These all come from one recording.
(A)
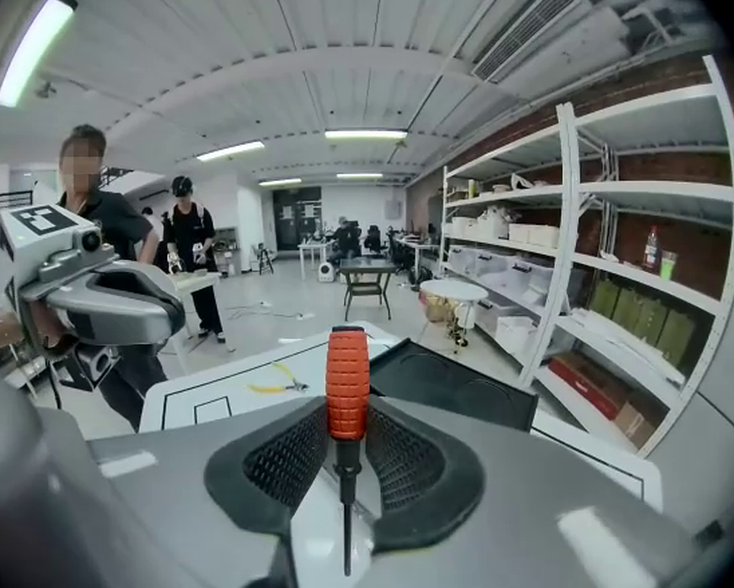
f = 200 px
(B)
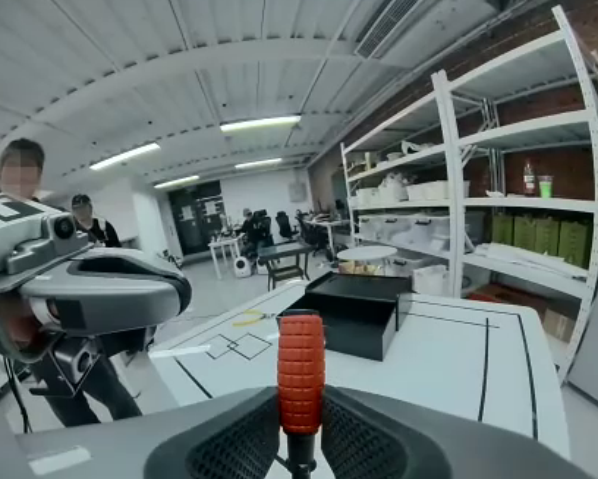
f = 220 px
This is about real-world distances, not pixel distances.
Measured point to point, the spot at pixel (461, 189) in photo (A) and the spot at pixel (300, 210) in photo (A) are 421 cm apart.
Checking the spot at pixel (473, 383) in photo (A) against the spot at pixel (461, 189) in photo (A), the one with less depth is the spot at pixel (473, 383) in photo (A).
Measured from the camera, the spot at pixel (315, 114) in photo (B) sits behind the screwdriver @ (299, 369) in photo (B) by 413 cm.
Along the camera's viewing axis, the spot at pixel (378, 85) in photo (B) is 320 cm out.
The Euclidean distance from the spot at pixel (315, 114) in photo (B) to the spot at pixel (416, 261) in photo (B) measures 357 cm.
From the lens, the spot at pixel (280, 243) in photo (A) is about 536 cm away.
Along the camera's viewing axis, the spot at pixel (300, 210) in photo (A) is 517 cm out.
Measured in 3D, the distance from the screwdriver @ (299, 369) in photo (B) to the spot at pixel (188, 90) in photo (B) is 350 cm.
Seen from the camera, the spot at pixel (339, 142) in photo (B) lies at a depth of 499 cm.
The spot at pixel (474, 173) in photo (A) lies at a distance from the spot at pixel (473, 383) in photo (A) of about 299 cm.
